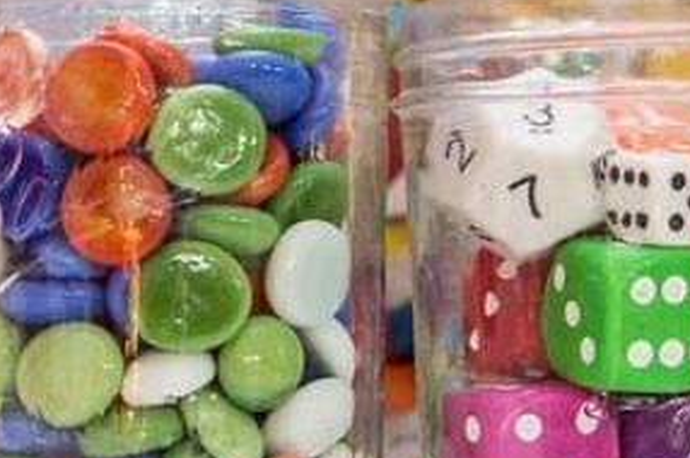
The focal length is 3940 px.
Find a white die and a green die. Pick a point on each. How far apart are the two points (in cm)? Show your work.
White die: at (519, 167), depth ≈ 69.3 cm
Green die: at (638, 316), depth ≈ 67.8 cm
Gap in the image plane ≈ 3.2 cm
Depth gap = 69.3 - 67.8 = 1.5 cm
Straight-line distance = √(gap in the image plane² + depth gap²) = √(3.2² + 1.5²) = 3.5 cm
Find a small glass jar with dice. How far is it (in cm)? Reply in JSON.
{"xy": [592, 276], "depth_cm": 67.8}
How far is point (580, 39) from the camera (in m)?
0.71
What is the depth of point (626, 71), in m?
0.71
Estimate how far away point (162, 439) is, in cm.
67.2
